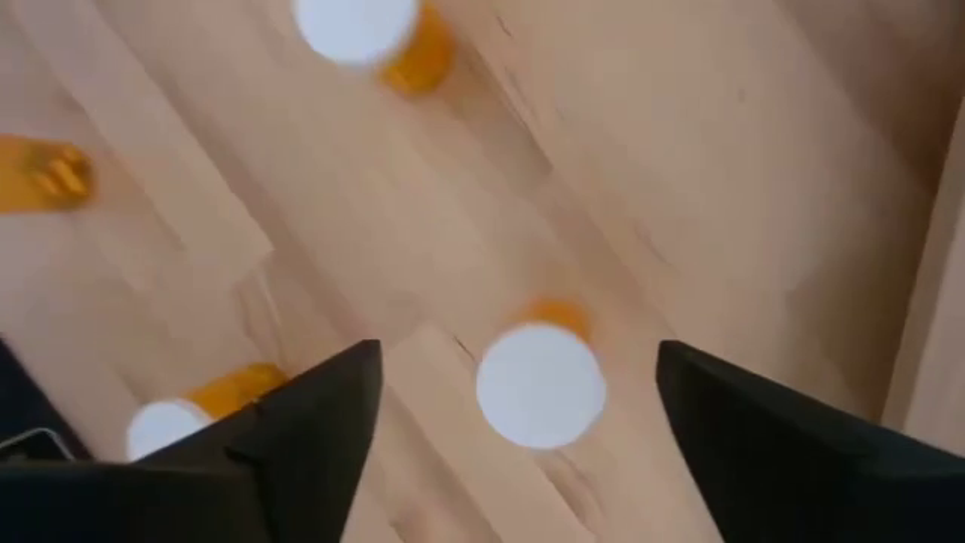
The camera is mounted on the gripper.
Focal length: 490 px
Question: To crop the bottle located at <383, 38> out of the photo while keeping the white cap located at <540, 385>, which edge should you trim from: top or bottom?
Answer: top

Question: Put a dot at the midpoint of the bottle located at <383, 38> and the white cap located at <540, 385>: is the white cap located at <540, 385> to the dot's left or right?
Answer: right

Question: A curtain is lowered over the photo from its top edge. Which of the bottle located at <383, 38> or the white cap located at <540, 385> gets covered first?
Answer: the bottle

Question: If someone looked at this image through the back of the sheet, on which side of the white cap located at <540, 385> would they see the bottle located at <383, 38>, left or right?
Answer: right

